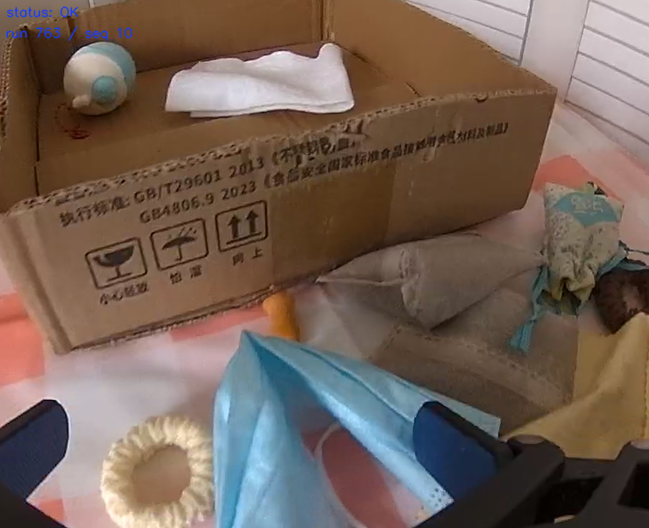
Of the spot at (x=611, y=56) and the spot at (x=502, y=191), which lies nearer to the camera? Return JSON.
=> {"answer": "spot at (x=502, y=191)"}
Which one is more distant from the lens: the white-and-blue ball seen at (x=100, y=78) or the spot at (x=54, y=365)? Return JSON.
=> {"answer": "white-and-blue ball seen at (x=100, y=78)"}
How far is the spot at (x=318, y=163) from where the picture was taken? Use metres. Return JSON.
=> {"answer_m": 0.191}
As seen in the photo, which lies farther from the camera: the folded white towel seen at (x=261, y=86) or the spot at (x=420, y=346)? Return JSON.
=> {"answer": "folded white towel seen at (x=261, y=86)"}
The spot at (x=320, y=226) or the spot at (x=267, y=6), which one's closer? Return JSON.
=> {"answer": "spot at (x=320, y=226)"}
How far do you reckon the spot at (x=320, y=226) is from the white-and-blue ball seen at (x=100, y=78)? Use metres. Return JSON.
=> {"answer_m": 0.174}
